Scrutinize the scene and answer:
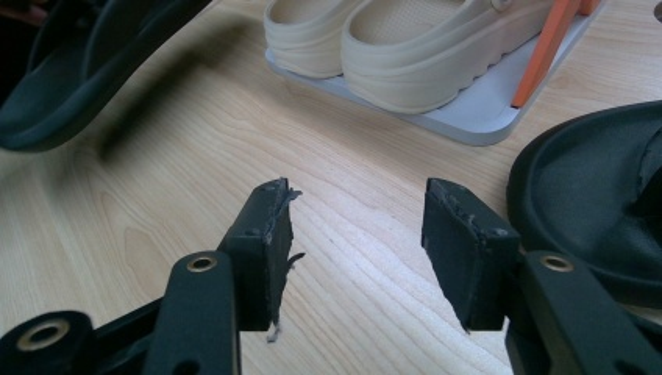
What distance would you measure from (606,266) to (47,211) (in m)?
0.406

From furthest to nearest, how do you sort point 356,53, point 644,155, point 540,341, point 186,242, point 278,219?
1. point 186,242
2. point 356,53
3. point 644,155
4. point 278,219
5. point 540,341

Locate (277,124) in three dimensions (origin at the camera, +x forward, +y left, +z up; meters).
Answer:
(0.287, 0.044, 0.054)

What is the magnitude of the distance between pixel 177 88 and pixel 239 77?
3.01 inches

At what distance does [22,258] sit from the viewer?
0.276 m

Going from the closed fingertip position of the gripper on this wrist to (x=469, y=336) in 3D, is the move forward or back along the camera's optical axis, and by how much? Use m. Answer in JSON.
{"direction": "forward", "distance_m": 0.049}

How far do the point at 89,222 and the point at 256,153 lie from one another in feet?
0.497

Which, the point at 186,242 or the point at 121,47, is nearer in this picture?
the point at 186,242

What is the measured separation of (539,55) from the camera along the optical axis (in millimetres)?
200

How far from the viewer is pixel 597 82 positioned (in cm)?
22.6

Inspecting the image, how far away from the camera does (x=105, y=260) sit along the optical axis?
251 millimetres

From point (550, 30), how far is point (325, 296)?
199mm

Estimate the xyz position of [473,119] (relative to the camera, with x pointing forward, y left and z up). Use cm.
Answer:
(22.1, -9.4, 4.5)

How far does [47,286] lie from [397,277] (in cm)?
25.8

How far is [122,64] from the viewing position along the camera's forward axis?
27.2 centimetres

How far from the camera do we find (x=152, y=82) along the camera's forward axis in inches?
15.28

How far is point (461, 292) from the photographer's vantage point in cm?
8.1

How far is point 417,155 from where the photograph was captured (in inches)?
9.08

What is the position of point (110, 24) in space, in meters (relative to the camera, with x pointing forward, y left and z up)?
(0.265, 0.173, 0.129)

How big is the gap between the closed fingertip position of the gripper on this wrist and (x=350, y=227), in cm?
10.2

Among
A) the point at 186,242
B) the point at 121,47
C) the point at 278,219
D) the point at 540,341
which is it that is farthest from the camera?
the point at 121,47

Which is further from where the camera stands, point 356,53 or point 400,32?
point 400,32

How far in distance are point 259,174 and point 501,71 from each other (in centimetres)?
19.1

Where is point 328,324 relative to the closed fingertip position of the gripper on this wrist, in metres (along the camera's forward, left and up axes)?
(0.070, 0.009, -0.065)

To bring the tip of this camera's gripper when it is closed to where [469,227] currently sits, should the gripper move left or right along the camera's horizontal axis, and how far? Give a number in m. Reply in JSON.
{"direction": "right", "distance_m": 0.023}

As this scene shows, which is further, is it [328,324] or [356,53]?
[356,53]

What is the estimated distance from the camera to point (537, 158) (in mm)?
179
